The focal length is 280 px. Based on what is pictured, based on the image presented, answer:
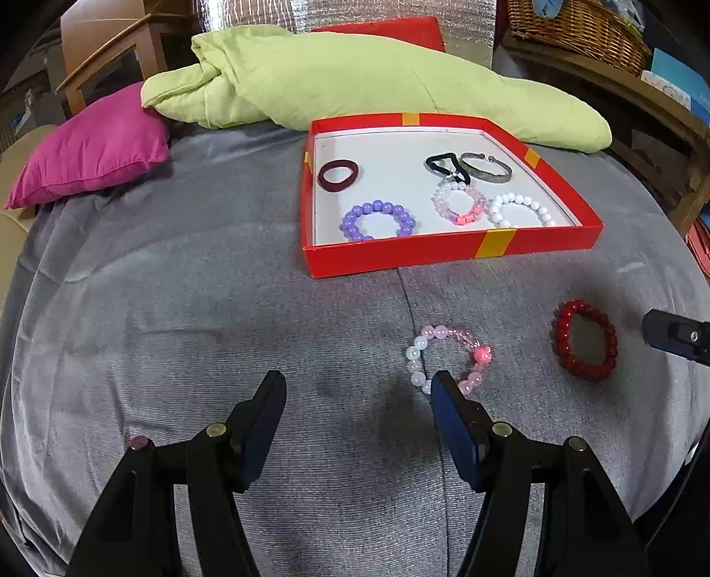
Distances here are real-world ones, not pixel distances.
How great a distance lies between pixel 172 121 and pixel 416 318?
20.82 inches

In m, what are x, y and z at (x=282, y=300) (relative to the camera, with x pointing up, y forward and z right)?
(-0.008, 0.182, -0.049)

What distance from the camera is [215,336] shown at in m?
0.17

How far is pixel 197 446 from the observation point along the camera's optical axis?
0.06 meters

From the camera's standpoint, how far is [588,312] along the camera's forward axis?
15.0 cm

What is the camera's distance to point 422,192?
0.801 feet

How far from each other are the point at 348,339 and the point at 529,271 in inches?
5.76

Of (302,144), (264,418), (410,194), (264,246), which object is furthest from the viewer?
(302,144)

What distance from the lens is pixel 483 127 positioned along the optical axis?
34.1cm

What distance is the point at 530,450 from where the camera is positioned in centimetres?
6.2

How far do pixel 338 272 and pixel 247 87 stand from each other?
318 millimetres

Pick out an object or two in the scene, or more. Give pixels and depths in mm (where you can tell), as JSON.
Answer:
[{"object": "folded lime-green blanket", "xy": [356, 79], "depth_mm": 306}, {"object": "grey cloth", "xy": [185, 319], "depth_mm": 177}, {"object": "magenta cushion", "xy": [92, 154]}, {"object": "black hair tie", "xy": [444, 167]}, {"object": "red bead bracelet", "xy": [584, 339]}, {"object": "purple bead bracelet", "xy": [378, 219]}]

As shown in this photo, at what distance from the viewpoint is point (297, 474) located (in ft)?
0.38

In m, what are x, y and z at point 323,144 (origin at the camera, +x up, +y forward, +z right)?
(0.190, 0.330, -0.041)

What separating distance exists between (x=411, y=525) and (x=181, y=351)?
176mm

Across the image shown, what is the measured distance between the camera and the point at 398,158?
0.29 meters

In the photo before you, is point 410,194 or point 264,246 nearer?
point 264,246

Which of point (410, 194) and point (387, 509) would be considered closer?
point (387, 509)
